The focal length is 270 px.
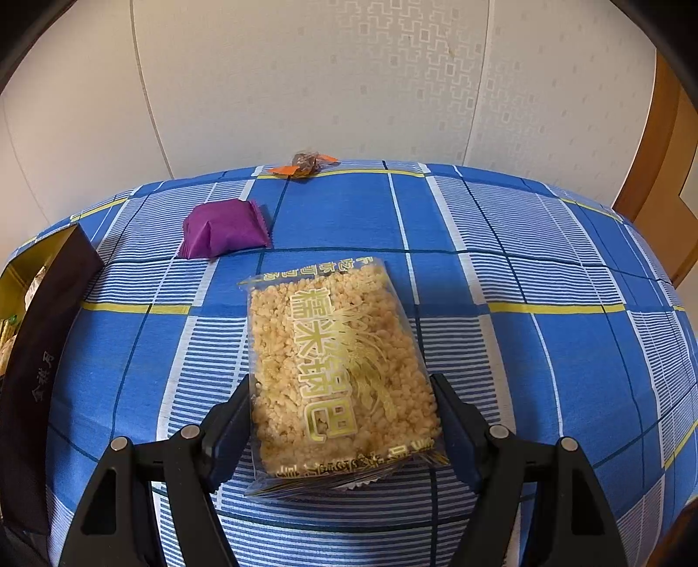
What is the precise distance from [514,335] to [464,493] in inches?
3.60

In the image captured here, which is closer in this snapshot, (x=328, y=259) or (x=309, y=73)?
(x=328, y=259)

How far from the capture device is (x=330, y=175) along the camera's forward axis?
0.768 feet

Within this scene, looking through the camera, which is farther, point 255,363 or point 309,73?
point 309,73

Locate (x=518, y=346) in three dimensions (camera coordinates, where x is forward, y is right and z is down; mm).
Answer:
(127, 99, 24)

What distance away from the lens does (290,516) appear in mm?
84

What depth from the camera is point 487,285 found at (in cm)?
15.2

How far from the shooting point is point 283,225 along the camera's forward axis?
0.626 feet

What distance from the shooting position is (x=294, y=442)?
8.6 cm

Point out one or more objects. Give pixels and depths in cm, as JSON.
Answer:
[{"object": "rice-crisp packet", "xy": [338, 371], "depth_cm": 10.2}, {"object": "blue checked cloth", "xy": [545, 244], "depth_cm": 17.8}, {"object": "purple packet", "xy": [225, 234], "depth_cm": 16.0}, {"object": "orange-wrapped sweet", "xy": [306, 164], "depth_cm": 22.0}]

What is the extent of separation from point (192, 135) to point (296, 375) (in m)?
0.322

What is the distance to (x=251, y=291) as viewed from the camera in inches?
5.23

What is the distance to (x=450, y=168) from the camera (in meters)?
0.244

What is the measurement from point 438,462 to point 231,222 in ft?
0.581

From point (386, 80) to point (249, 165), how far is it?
0.631 ft

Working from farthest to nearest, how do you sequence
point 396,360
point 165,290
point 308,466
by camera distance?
point 165,290
point 396,360
point 308,466

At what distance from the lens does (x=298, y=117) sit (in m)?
0.244

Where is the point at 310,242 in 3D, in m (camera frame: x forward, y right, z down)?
(0.179, -0.023, -0.041)
